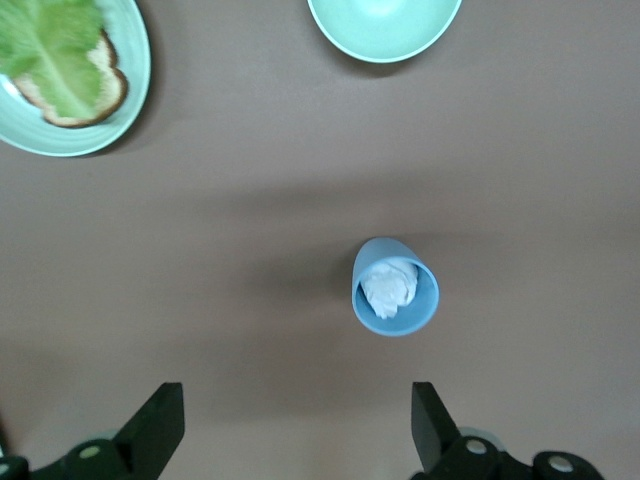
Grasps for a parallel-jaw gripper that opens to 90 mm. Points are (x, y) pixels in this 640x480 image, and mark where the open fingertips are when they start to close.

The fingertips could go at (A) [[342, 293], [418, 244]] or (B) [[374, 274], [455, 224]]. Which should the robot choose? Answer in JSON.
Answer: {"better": "A", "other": "slips"}

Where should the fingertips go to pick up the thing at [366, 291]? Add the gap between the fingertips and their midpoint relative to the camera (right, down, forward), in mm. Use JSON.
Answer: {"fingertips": [[347, 292], [426, 259]], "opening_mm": 90, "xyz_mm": [67, 34, 409]}

